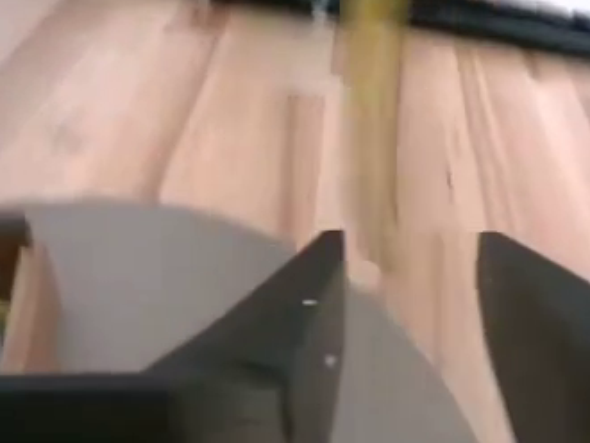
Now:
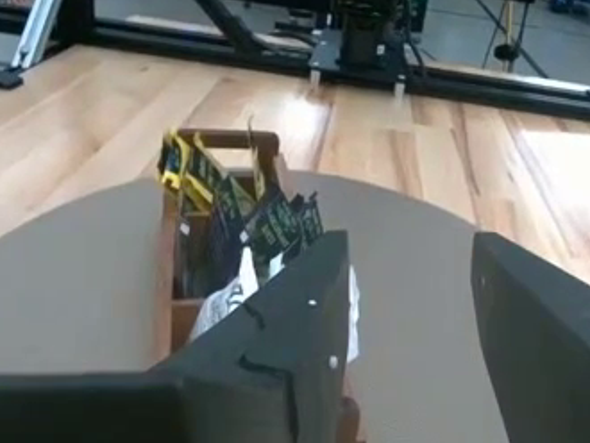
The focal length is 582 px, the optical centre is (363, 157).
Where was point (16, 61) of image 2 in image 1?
out of view
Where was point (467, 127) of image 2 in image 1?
[404, 80]
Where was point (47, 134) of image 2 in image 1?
out of view
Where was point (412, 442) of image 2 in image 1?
out of view
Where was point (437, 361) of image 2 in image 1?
out of view
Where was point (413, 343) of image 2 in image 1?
out of view
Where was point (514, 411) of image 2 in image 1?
on the gripper
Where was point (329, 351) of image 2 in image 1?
on the gripper
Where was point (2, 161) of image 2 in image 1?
out of view
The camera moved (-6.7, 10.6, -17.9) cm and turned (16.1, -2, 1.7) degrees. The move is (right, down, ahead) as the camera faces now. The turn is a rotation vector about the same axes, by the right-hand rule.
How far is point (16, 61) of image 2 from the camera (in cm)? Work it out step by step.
Match in image 1: out of view, so can't triangulate
Depth ≈ 63.5 cm
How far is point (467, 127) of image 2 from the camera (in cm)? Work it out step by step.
Match in image 1: (404, 80)
Lens distortion: small
Without the rotation = (404, 80) rotated by (-16.1, 2, -1.7) degrees = (425, 243)
Shift in y = 243 - 127 = 116 px
Pixels from centre = 243 - 157 = 86 px
Depth = (focal length · move down - pixels from centre · move ahead) / shift = (582 · 10.6 - 86 · (-17.9)) / 116 = (6169.2 - (-1539.4)) / 116 = 7708.6 / 116 = 66.5 cm
